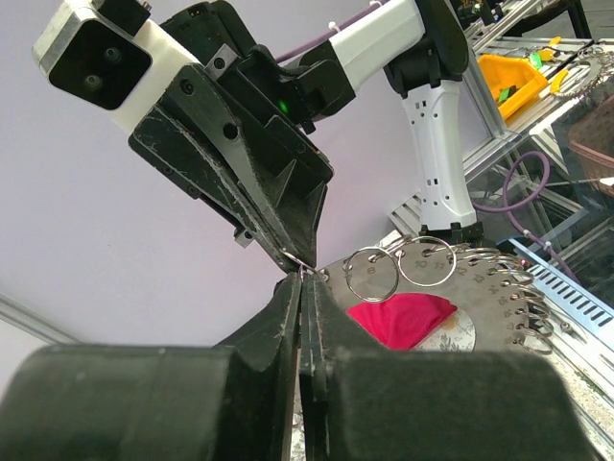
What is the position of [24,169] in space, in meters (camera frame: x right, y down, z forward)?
(-0.519, -0.120, 0.672)

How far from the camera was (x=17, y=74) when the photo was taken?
0.605m

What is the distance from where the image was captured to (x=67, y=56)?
0.182 meters

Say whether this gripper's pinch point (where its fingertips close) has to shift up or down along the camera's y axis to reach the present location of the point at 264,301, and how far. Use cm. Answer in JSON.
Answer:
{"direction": "down", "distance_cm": 14.1}

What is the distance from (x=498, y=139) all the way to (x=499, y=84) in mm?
212

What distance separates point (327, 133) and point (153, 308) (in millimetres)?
555

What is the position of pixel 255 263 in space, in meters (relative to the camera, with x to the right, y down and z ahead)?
(-0.123, 0.065, 0.860)

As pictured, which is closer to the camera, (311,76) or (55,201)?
(311,76)

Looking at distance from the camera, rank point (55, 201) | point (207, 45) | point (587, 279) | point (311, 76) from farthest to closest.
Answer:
point (55, 201)
point (587, 279)
point (311, 76)
point (207, 45)

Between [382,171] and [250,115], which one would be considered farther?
[382,171]

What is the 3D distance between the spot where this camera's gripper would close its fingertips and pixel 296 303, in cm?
4.1

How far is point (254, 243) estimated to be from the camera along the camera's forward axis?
838 mm

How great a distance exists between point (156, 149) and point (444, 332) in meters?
0.523

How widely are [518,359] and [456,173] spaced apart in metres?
0.508

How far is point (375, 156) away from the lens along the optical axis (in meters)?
0.803

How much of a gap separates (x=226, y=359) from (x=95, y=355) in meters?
0.012

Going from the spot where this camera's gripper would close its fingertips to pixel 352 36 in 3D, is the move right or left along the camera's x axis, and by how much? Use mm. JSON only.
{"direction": "right", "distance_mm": 47}

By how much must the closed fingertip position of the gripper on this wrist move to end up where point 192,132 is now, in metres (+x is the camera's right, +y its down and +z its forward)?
(-0.057, -0.072, 0.044)

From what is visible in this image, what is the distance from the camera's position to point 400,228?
81.8cm

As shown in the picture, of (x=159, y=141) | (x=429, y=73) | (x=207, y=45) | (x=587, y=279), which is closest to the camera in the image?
(x=159, y=141)

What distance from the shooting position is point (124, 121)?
213 millimetres

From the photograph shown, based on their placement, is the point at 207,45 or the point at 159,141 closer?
the point at 159,141

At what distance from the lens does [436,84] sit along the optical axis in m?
0.472

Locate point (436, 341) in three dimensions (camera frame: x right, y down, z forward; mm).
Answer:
(200, 166, 582)

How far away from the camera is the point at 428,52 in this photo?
0.458 metres

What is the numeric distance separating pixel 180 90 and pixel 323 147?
0.597 metres

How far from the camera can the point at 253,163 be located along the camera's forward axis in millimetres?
179
